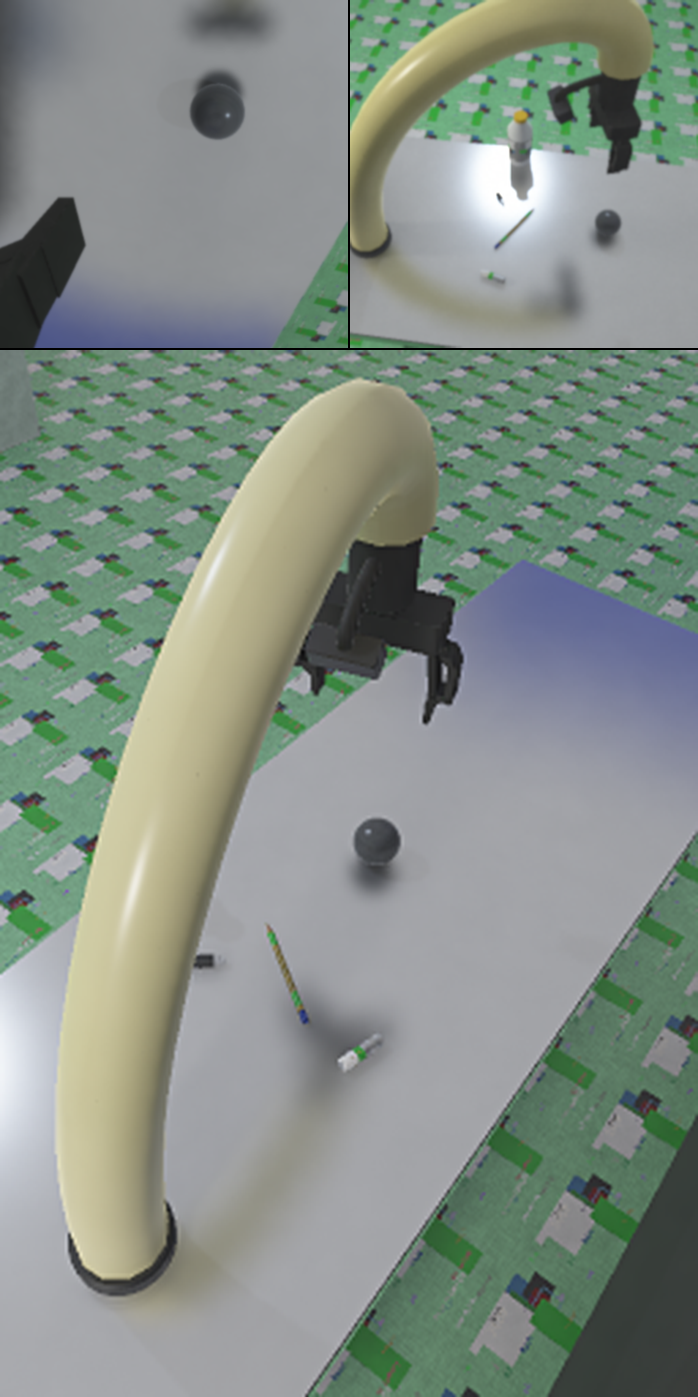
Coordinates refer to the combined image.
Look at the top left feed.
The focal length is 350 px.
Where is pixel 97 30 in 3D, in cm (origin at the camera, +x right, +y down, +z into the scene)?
(-7.6, -14.5, 35.8)

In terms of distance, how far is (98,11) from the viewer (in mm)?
349

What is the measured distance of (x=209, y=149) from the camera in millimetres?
406

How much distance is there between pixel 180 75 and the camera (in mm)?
368

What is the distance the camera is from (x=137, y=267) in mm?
518

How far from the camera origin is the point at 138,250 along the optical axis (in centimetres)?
50.1

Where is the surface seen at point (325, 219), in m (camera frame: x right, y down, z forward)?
(0.196, 0.059, 0.432)

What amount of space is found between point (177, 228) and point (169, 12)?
0.266 meters

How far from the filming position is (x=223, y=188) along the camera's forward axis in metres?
0.431

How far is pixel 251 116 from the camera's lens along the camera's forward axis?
37.8cm

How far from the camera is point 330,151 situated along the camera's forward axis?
0.384 m
